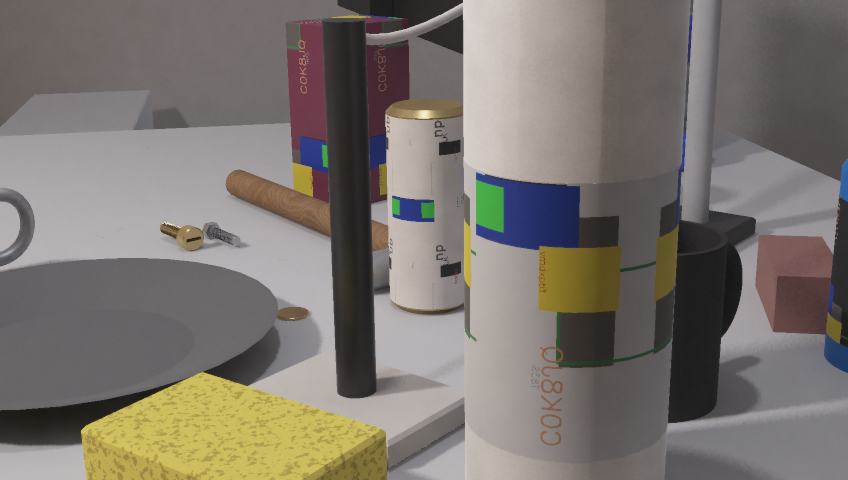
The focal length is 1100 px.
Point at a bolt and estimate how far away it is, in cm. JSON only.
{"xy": [220, 234], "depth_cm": 86.9}
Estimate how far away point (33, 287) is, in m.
0.732
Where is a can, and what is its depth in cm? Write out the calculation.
Position in the image: (426, 204)
Edge pixels: (424, 99), (424, 313)
Span in the image = 313 - 99 = 214 px
True span: about 13.7 cm
Depth = focal length * true span / span in the image = 1100 * 13.7 / 214 = 70.4 cm
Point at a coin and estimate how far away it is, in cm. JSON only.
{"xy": [292, 313], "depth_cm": 71.4}
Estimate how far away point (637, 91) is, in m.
0.400
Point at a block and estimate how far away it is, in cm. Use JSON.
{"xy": [794, 282], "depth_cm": 66.5}
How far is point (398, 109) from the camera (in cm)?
68.3
